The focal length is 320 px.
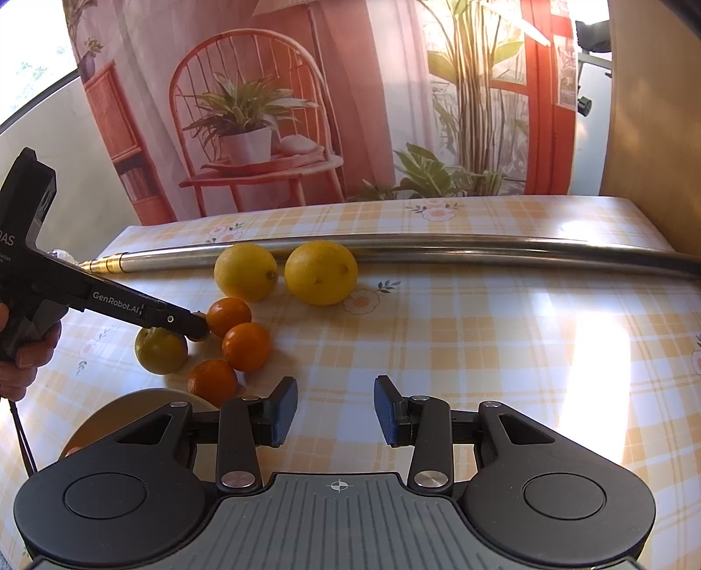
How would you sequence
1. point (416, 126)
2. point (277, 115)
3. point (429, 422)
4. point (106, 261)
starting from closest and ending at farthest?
point (429, 422), point (106, 261), point (416, 126), point (277, 115)

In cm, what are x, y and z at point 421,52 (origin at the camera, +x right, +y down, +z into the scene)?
(15.6, -45.8, 44.7)

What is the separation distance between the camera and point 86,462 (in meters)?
0.051

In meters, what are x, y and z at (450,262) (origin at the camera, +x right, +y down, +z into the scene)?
(0.102, -0.039, 0.278)

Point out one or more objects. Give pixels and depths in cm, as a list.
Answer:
- green fruit (161, 351): 23.7 cm
- steel pipe (438, 248): 27.6 cm

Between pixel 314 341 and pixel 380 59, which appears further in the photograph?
pixel 380 59

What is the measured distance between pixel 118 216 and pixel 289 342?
1.242 metres

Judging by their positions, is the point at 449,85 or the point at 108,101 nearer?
the point at 449,85

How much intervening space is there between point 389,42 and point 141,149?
0.711 m

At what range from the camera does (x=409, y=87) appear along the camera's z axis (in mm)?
506

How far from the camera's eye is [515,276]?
25.9 cm

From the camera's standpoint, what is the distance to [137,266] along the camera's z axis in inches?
15.31

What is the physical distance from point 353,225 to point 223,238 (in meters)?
0.176

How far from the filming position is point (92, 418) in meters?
0.199

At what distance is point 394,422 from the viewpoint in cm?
9.5

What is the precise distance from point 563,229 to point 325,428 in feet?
1.074

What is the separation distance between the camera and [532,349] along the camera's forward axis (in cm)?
20.6

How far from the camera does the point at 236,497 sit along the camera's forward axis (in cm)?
5.2
